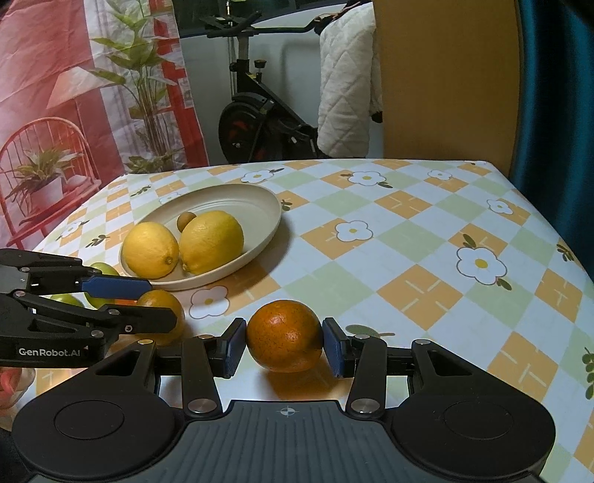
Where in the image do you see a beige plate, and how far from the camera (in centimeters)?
(259, 196), 34.1 centimeters

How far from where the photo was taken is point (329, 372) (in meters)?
0.17

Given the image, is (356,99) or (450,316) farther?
(356,99)

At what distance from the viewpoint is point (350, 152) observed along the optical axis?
79.0 centimetres

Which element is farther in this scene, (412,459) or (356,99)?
(356,99)

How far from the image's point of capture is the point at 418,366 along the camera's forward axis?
7.2cm

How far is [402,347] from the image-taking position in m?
0.18

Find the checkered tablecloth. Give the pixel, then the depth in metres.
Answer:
[408,242], 0.263 metres

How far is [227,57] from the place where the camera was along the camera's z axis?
132.8cm

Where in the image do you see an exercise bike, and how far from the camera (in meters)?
[252,123], 1.200 meters

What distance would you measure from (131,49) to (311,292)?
1160 millimetres

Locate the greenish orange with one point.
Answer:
(163, 304)

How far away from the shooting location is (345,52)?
587mm

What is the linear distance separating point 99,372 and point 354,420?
0.07m

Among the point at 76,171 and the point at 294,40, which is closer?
the point at 76,171

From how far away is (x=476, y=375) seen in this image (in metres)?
0.06

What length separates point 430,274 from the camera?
0.733ft

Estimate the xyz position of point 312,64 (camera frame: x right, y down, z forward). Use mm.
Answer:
(137, -976, 1130)

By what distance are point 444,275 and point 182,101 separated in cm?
119.9

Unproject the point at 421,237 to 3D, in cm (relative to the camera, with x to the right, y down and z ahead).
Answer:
(14.3, -2.3, 26.4)

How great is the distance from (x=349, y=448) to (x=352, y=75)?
80.9cm
